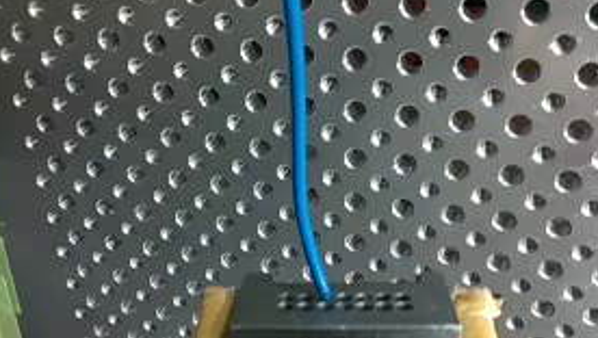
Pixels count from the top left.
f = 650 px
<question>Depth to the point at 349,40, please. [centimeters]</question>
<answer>23.7 centimeters.</answer>
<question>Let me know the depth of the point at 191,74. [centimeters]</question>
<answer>26.4 centimeters.</answer>
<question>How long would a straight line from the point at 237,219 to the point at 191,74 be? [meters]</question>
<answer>0.067 meters.</answer>
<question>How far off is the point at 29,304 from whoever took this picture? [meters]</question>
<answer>0.360 meters.</answer>
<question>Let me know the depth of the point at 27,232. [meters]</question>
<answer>0.333 meters.</answer>
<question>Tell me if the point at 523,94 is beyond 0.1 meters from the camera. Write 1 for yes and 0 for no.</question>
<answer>1</answer>
